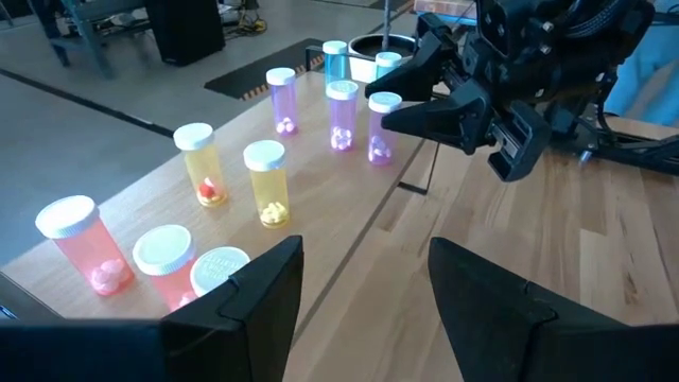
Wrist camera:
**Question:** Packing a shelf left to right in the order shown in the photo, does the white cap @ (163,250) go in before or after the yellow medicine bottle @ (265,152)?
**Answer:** before

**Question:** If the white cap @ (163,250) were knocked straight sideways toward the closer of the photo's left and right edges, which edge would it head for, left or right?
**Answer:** left

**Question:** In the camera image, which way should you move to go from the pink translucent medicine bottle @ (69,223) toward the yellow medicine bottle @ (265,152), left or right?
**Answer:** right

